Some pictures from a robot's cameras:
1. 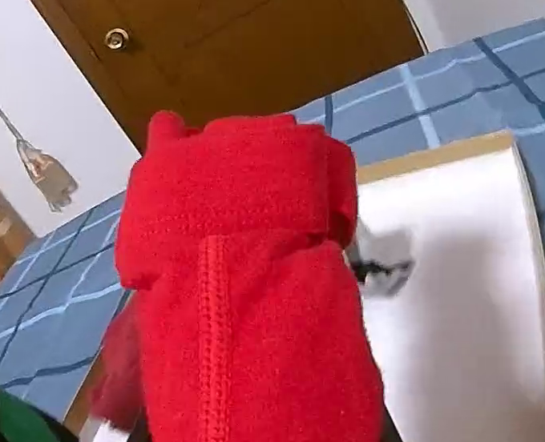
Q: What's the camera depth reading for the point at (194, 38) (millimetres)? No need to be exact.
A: 1461 mm.
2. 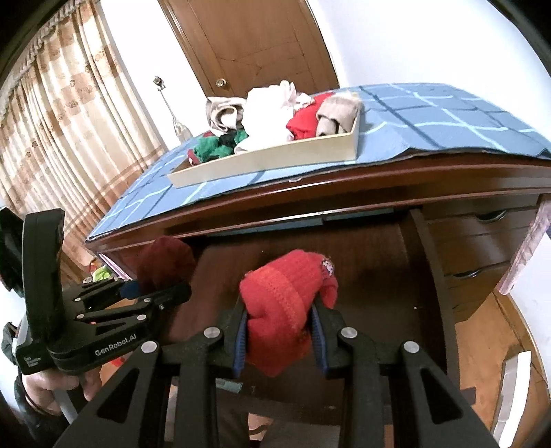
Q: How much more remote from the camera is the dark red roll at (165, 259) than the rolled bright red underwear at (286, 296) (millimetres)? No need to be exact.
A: 75 mm.
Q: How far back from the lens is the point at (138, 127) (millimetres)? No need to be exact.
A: 1103 mm.
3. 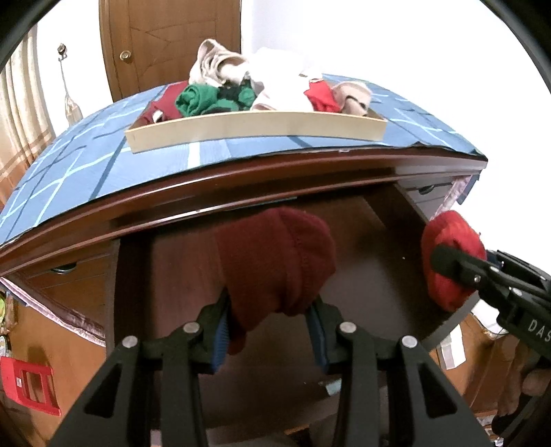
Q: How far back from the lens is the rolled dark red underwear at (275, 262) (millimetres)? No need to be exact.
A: 87 mm.
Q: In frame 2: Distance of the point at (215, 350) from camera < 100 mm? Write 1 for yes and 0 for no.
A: 1
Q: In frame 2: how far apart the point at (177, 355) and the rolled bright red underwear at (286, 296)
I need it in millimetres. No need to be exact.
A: 53 mm.
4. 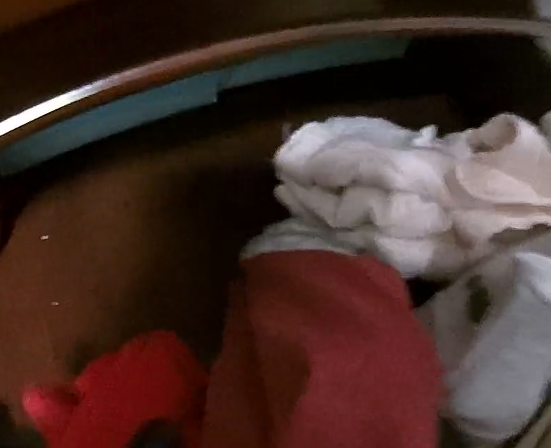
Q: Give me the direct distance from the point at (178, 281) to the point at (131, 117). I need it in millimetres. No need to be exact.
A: 98 mm.
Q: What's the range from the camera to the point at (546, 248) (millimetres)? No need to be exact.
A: 140 mm.
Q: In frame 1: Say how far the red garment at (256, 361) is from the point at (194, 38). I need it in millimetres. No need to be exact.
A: 1518 mm.
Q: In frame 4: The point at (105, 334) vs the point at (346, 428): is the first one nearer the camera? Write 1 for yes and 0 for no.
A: 0
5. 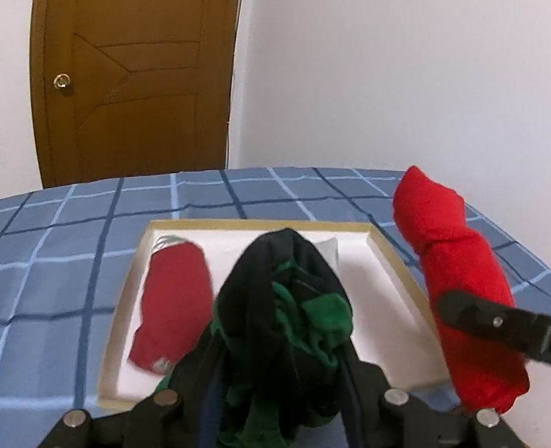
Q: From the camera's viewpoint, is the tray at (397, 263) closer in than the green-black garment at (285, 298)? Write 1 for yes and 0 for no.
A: 0
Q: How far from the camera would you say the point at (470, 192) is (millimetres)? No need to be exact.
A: 713 mm.
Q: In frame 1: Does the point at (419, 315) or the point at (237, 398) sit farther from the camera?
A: The point at (419, 315).
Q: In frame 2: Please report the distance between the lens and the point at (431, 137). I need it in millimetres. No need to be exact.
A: 180 mm.
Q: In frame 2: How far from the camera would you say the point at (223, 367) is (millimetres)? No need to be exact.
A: 63 mm.
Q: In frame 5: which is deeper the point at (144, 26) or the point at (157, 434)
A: The point at (144, 26).
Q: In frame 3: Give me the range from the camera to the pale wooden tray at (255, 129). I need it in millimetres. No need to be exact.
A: 203 mm.
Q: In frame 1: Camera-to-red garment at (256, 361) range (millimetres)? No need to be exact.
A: 85 mm.
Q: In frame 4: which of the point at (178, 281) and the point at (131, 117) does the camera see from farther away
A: The point at (131, 117).
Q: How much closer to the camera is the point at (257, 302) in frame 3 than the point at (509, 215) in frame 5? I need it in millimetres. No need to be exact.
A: 535 mm.
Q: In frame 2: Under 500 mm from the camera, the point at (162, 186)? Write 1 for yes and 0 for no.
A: 1
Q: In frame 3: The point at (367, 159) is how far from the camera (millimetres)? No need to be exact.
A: 207 mm.
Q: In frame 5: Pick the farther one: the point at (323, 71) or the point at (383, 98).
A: The point at (323, 71).
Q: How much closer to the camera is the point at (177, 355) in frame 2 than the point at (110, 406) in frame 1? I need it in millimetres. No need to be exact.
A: 208 mm.
